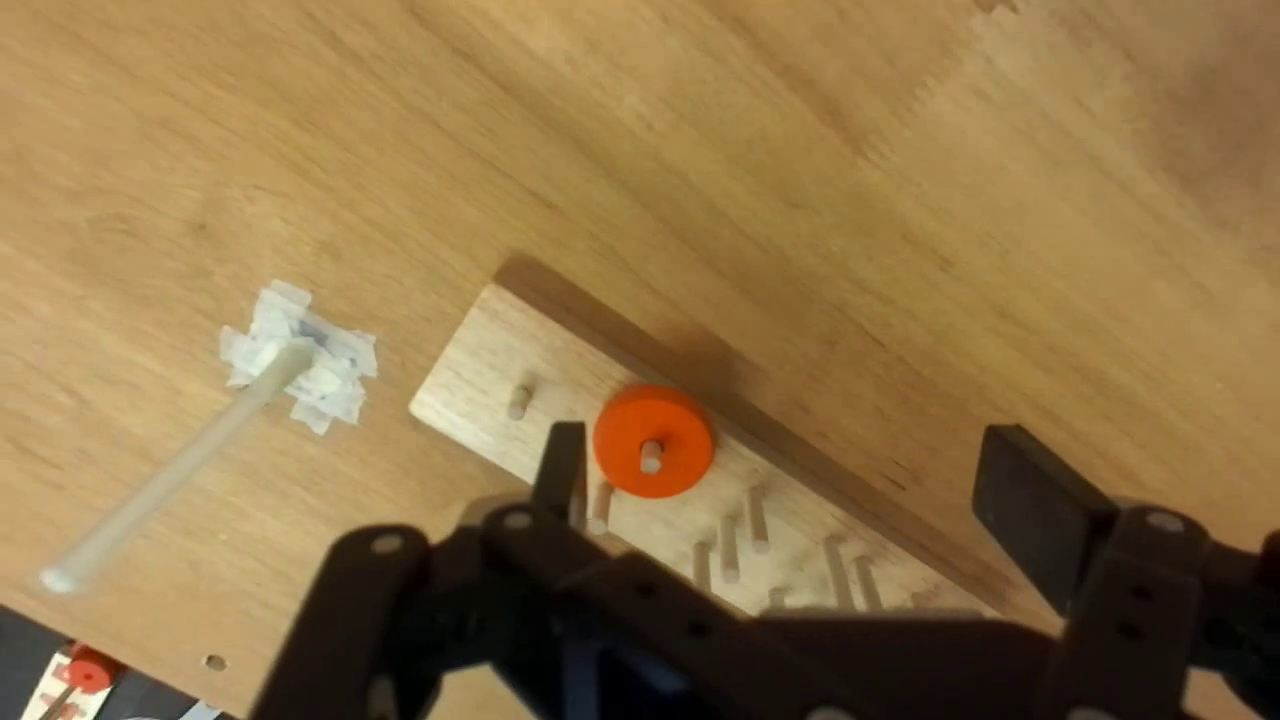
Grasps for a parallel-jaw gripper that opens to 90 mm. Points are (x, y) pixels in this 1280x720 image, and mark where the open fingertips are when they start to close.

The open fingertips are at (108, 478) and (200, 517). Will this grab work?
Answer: Yes

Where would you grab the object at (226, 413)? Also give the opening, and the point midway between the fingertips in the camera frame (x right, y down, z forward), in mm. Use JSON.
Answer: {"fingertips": [[102, 449], [219, 511]], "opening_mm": 29, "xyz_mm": [-115, 28, 176]}

